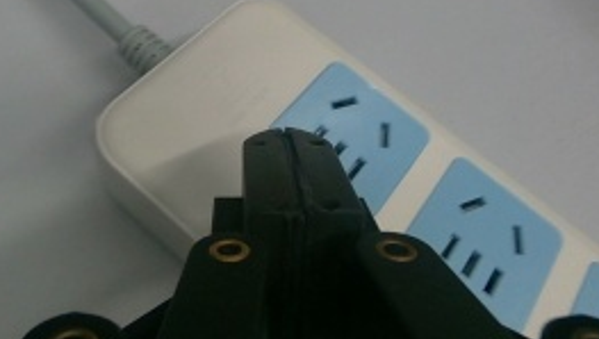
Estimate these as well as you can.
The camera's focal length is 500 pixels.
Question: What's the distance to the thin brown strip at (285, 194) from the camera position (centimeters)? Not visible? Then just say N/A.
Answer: N/A

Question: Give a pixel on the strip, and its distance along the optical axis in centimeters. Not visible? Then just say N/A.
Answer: (233, 110), 12.4cm

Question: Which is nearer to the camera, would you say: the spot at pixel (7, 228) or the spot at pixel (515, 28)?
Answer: spot at pixel (7, 228)

